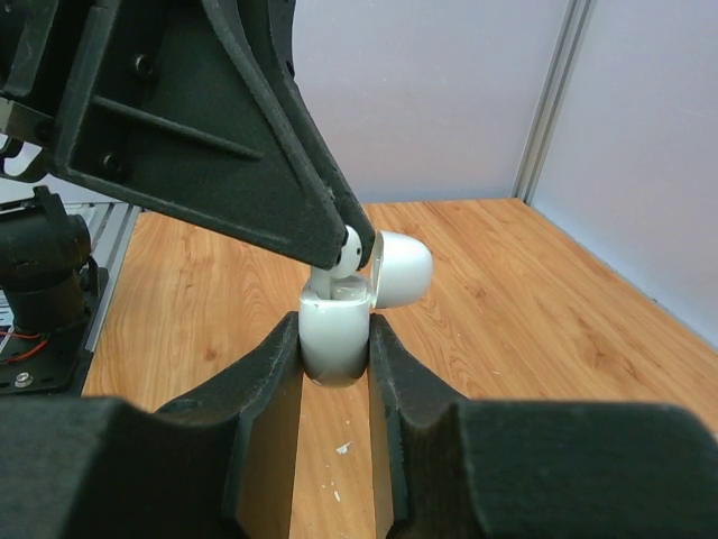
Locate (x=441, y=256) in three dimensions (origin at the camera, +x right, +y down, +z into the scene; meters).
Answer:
(0.130, -0.015, 0.665)

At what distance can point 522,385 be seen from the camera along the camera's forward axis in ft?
1.50

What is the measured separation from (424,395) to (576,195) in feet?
2.65

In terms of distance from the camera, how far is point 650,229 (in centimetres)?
64.0

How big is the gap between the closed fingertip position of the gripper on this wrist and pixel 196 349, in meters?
0.36

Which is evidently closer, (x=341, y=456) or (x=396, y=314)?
(x=341, y=456)

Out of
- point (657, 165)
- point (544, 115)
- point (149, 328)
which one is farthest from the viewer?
point (544, 115)

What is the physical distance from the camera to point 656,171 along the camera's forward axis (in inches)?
24.52

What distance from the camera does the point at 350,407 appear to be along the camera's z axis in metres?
0.41

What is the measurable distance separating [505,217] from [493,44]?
0.973 feet

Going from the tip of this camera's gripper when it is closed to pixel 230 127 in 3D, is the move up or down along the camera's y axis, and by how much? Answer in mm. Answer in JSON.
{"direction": "up", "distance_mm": 58}

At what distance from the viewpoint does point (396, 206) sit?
80.6 centimetres

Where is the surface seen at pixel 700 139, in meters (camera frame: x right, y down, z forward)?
(0.448, -0.165, 0.561)

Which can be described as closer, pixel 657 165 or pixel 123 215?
pixel 657 165

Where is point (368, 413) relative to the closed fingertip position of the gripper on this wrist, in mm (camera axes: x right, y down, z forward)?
(18, 119, 262)

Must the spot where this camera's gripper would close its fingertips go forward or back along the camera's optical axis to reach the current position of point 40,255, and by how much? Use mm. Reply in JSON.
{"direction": "forward", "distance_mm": 235}

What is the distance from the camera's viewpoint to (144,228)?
66.2 centimetres

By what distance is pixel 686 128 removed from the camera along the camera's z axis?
0.58 metres

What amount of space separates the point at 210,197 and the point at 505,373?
424 millimetres

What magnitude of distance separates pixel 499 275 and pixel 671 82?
34.9cm

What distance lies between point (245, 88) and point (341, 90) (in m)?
0.64

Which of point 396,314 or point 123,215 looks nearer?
point 396,314

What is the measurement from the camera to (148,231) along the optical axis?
65.4cm

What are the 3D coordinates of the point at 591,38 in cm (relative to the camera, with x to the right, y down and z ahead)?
(39.1, -37.7, 71.5)

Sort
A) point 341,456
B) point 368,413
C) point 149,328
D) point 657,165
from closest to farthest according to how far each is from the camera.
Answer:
point 341,456
point 368,413
point 149,328
point 657,165

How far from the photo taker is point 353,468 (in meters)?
0.36

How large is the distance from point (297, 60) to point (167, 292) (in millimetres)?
401
